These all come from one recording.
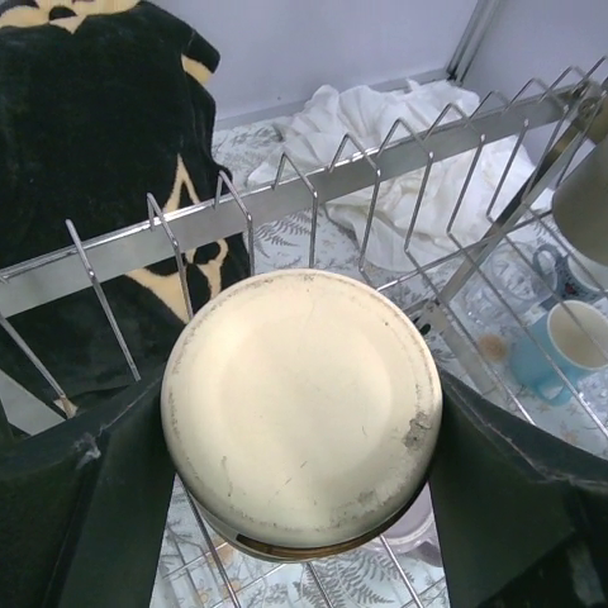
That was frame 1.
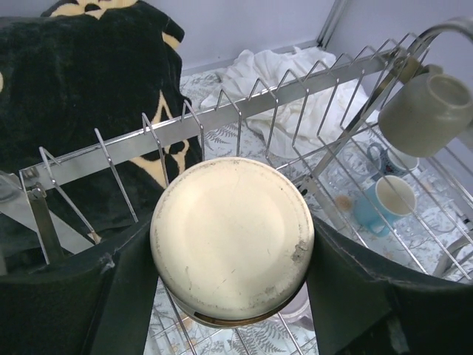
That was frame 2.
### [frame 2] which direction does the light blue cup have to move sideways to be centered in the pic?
left

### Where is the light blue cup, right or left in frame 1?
right

